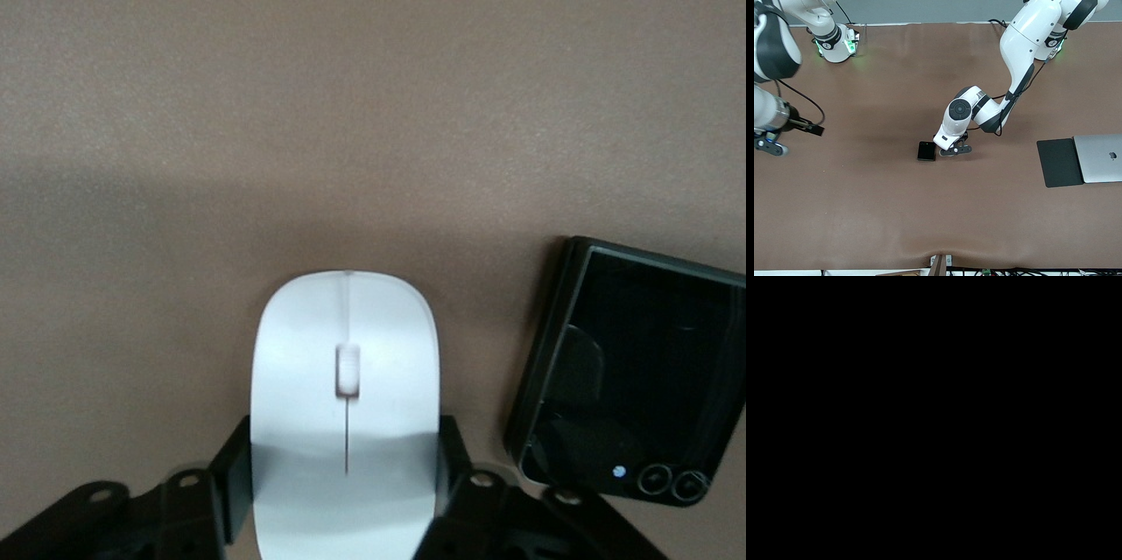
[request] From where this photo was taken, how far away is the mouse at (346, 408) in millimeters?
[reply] 134 millimeters
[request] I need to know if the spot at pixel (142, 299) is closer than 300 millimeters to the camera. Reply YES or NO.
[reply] YES
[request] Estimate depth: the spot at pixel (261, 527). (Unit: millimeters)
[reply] 139 millimeters
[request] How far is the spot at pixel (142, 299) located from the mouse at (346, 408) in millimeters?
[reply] 73 millimeters
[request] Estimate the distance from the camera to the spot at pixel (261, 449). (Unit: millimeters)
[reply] 135 millimeters
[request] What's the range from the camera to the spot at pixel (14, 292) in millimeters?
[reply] 138 millimeters
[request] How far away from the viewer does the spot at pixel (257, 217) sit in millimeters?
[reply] 139 millimeters
